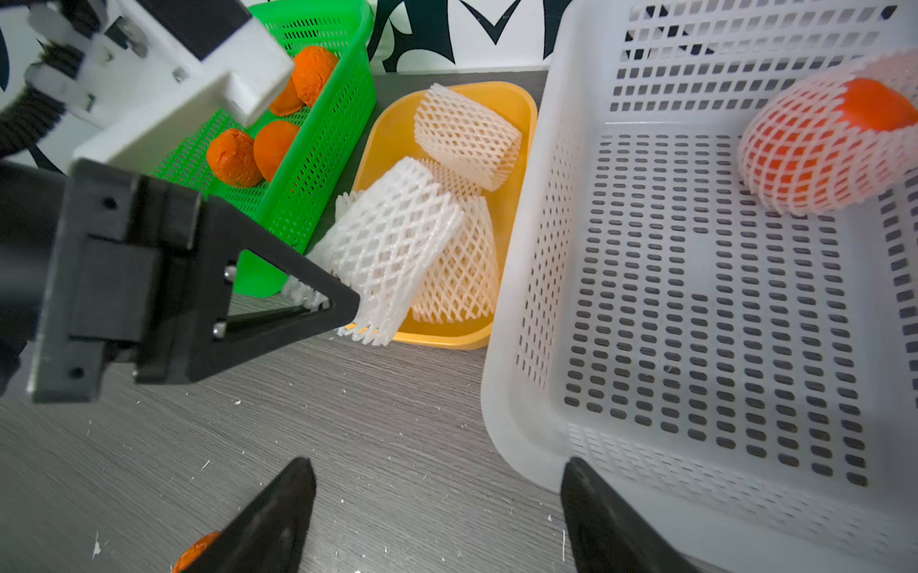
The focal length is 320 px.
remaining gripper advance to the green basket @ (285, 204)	25.3 centimetres
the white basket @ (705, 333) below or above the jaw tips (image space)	above
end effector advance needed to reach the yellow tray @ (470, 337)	12.2 centimetres
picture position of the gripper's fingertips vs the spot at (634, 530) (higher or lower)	higher
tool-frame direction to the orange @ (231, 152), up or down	up
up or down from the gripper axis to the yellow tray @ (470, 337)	down
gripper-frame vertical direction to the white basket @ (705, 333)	down
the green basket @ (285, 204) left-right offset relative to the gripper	left: 15.6 centimetres
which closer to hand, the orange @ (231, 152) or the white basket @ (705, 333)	the white basket
